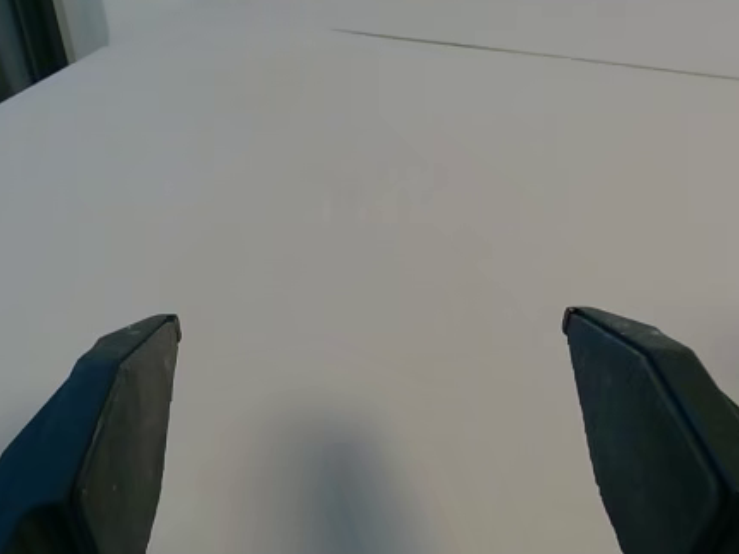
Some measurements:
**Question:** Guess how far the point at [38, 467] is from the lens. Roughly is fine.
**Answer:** 75mm

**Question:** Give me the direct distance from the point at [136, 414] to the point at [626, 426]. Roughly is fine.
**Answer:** 70mm

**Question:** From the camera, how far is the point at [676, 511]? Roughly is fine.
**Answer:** 84mm

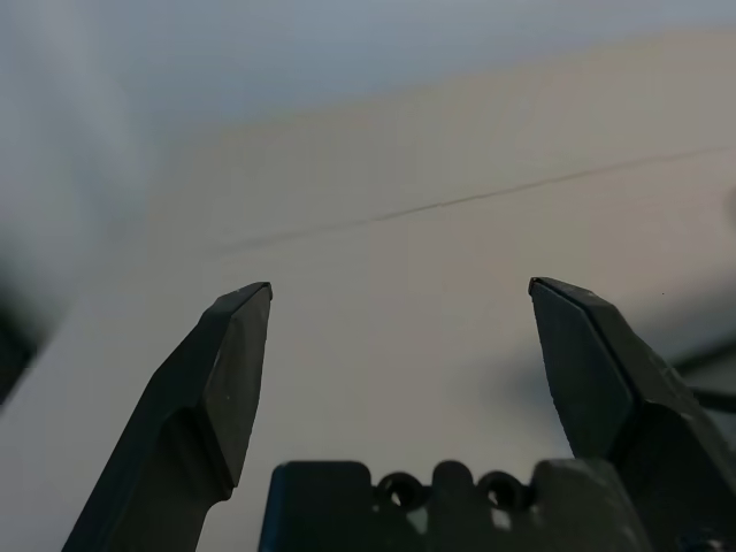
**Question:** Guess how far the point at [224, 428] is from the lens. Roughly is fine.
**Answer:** 78mm

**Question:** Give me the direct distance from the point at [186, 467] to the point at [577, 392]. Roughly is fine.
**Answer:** 73mm

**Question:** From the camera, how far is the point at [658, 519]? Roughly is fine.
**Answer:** 70mm

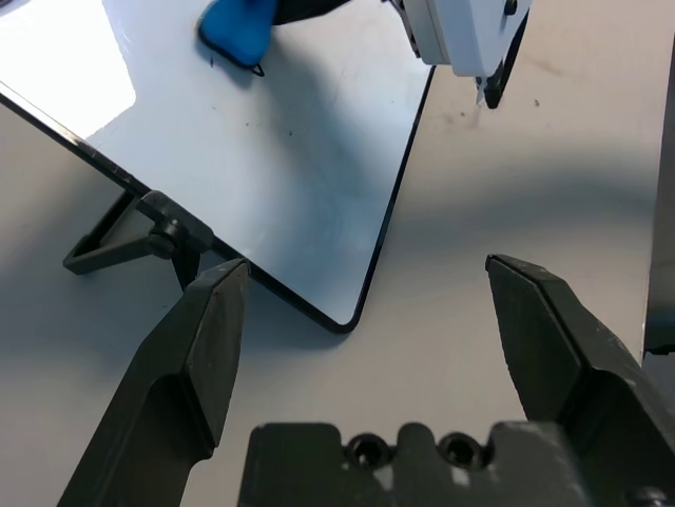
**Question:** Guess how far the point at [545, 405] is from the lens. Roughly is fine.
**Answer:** 82mm

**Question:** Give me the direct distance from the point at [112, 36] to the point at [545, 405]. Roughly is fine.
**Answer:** 147mm

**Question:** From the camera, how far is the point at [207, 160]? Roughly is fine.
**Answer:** 131mm

